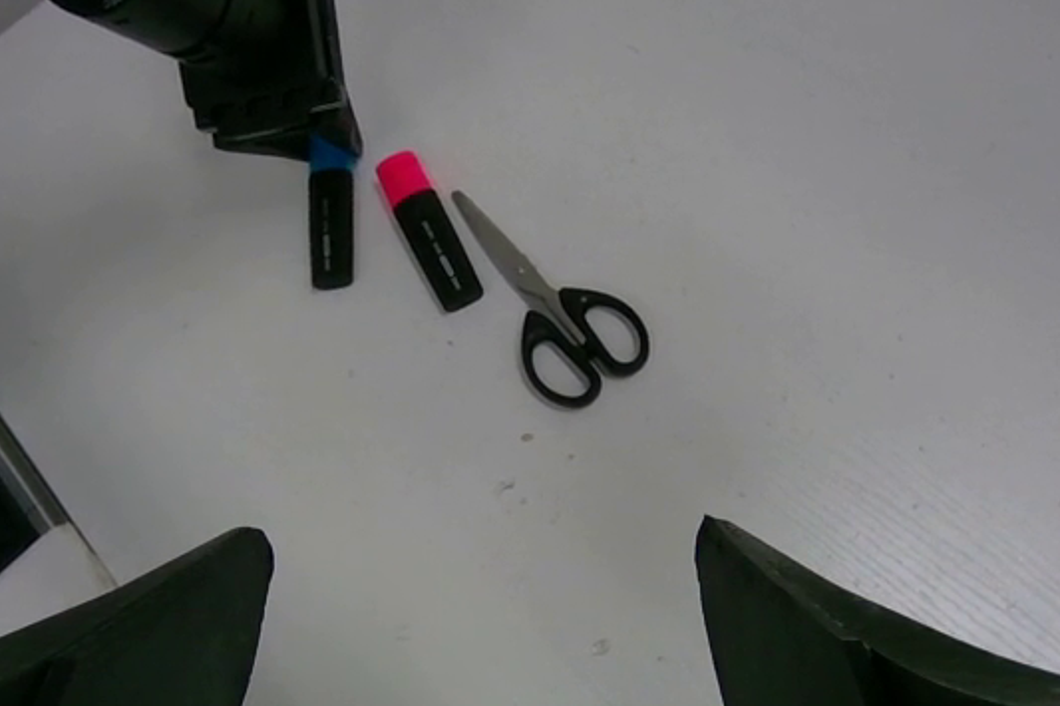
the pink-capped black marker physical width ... 0.026 m
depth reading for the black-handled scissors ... 0.407 m
